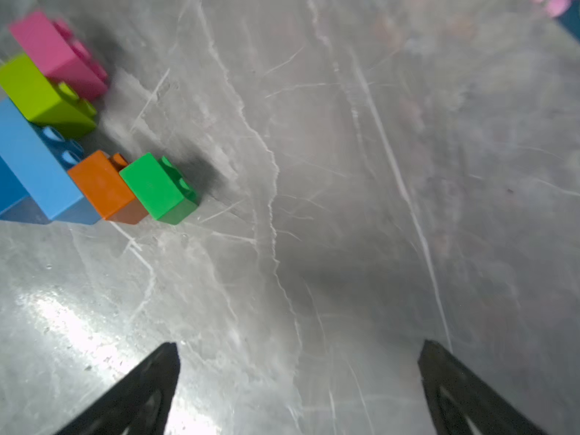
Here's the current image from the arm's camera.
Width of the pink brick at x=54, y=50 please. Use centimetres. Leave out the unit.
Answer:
2.7
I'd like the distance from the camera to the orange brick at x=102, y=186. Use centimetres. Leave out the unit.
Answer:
13.2
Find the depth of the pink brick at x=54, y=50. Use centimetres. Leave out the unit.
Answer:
13.6
